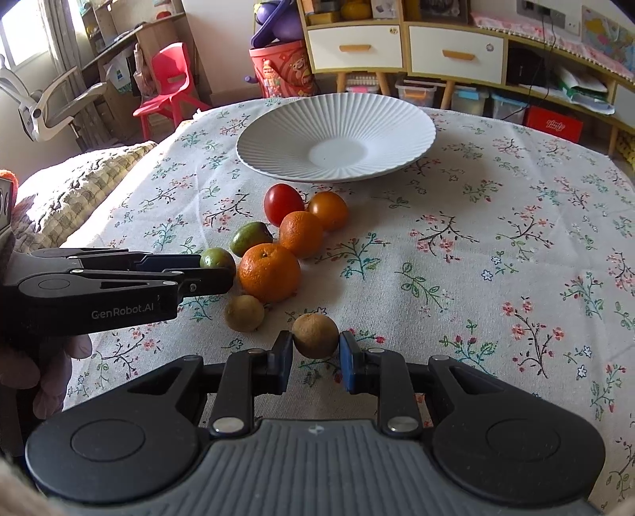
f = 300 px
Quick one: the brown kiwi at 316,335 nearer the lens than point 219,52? Yes
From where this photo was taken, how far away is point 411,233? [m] 0.219
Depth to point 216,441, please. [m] 0.050
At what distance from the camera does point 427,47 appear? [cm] 77.5
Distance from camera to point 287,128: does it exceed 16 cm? Yes
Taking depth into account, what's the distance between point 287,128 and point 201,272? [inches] 9.0
